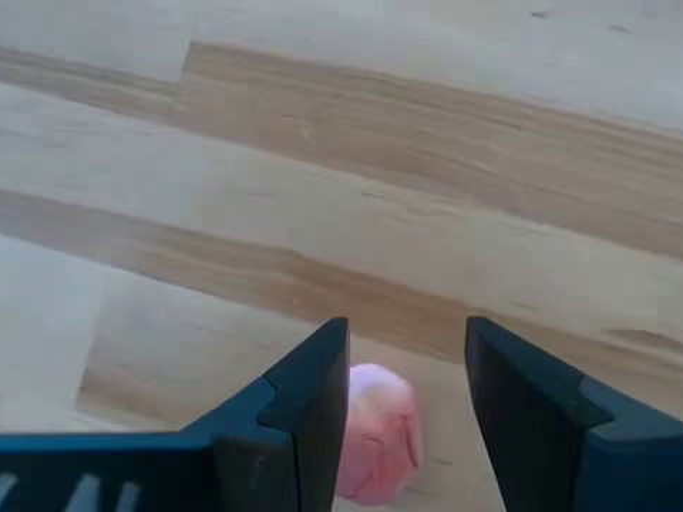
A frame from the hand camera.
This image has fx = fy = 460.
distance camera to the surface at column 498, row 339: 90 millimeters
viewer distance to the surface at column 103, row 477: 37 millimeters
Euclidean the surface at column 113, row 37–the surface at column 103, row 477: 142 millimeters
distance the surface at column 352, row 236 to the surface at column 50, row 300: 91 millimeters
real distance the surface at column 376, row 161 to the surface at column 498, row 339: 64 millimeters
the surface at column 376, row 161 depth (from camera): 132 millimeters
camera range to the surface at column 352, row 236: 132 millimeters
